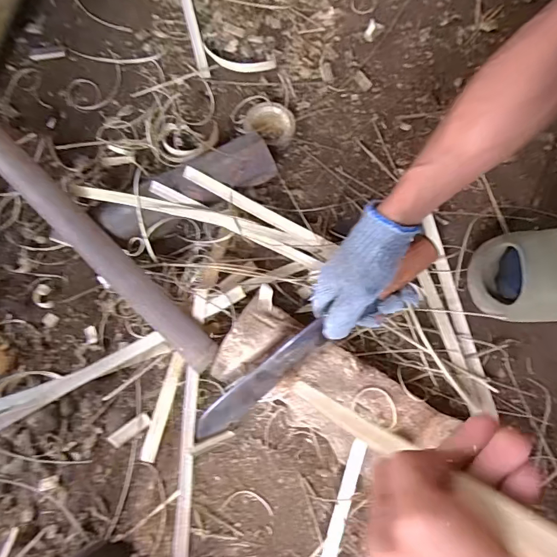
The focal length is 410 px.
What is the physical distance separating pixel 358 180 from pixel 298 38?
0.267 meters

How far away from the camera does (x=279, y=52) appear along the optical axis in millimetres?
642

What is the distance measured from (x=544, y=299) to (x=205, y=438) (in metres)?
0.428

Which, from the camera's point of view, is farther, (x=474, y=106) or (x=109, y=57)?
(x=109, y=57)

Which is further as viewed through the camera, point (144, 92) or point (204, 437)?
point (144, 92)

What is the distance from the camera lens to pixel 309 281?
1.714 ft

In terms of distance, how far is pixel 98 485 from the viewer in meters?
0.489

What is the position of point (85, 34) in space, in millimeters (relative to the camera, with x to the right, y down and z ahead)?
(-306, -389, 668)

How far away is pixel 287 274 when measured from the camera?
0.540 metres

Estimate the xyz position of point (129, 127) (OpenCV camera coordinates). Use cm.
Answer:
(-21.8, -22.2, 61.4)

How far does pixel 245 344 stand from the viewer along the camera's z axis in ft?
1.557

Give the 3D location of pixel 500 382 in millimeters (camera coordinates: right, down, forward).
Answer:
(268, 125, 480)

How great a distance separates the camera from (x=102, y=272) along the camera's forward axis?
502 mm

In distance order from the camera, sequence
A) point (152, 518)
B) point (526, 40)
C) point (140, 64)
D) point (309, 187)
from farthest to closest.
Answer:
point (140, 64) → point (309, 187) → point (152, 518) → point (526, 40)

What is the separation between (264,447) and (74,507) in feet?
0.752

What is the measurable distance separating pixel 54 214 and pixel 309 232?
0.309 metres

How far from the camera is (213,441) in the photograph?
1.582 ft

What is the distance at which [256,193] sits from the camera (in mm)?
582

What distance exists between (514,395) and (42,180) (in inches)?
24.56

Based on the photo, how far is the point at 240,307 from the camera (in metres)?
0.539

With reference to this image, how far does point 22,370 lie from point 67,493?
6.43 inches

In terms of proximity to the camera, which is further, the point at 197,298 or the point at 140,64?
the point at 140,64

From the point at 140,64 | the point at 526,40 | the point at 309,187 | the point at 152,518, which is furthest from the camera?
the point at 140,64
